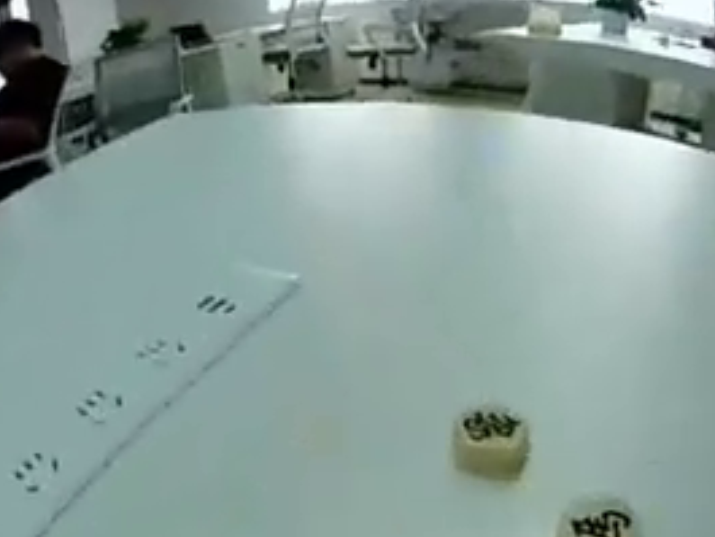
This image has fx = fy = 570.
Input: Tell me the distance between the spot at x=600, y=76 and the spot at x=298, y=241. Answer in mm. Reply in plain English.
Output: I get 2375 millimetres.
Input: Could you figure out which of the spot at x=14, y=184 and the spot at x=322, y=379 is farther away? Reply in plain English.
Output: I'd go with the spot at x=14, y=184.
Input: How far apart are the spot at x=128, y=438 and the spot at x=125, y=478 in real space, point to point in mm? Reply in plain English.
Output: They're about 24 millimetres apart.
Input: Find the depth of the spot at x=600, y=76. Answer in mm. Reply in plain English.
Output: Close to 2291 millimetres.
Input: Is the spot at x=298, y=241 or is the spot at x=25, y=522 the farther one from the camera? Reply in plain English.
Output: The spot at x=298, y=241 is the more distant one.
